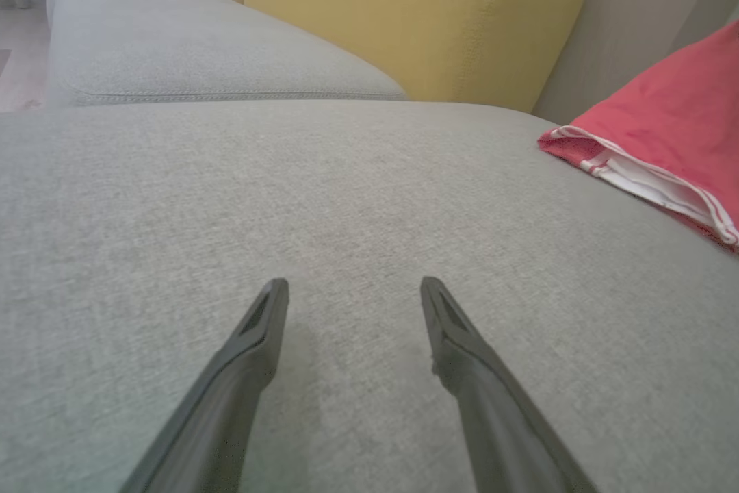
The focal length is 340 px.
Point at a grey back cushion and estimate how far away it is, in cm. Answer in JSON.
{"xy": [141, 50], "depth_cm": 43.1}
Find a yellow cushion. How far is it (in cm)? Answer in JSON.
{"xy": [466, 50], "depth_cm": 58.9}
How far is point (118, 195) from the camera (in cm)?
14.1
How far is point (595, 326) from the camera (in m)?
0.14
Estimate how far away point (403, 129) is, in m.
0.28
